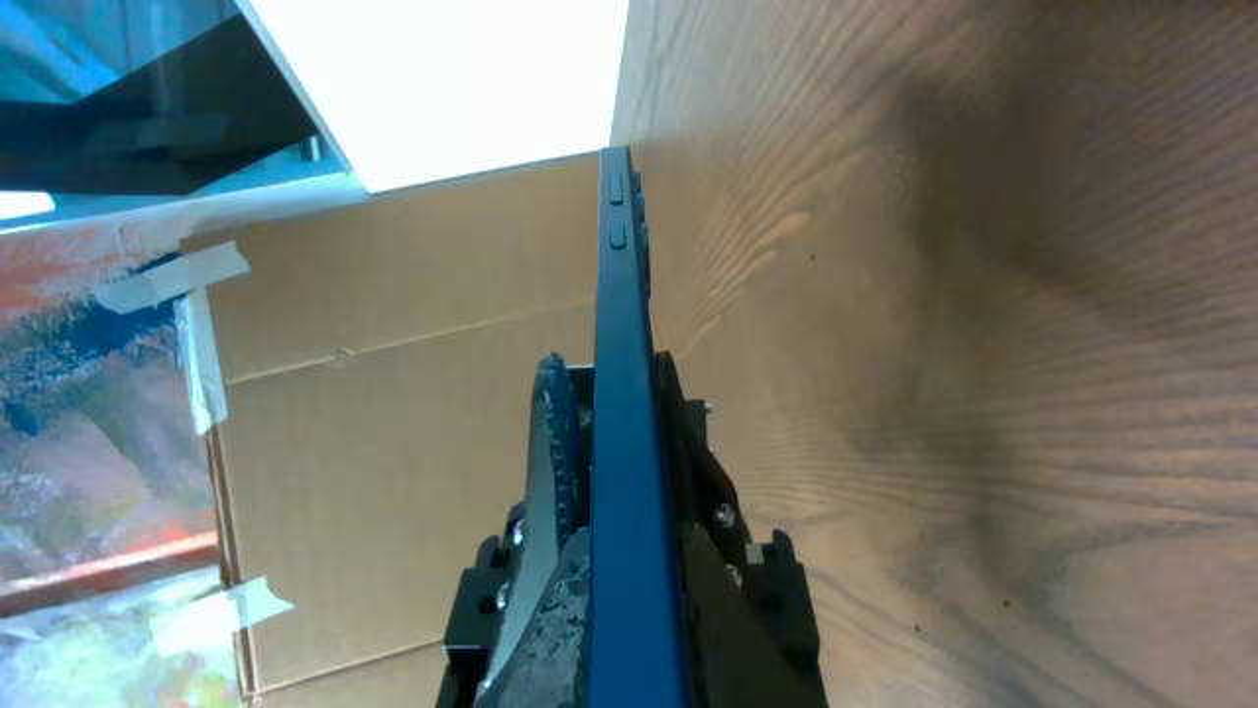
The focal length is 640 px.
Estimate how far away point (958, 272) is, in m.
0.265
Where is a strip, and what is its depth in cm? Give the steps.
Location: (217, 264)
Opposite edges: (100, 303), (240, 257)
Apparent size = sqrt((240 - 100)**2 + (303 - 257)**2) = 147 px
Physical size ~ 17.8 cm
Distance = focal length * physical size / apparent size = 640 * 17.8 / 147 = 77.5 cm
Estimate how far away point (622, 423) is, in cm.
8.9
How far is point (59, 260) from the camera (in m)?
0.807
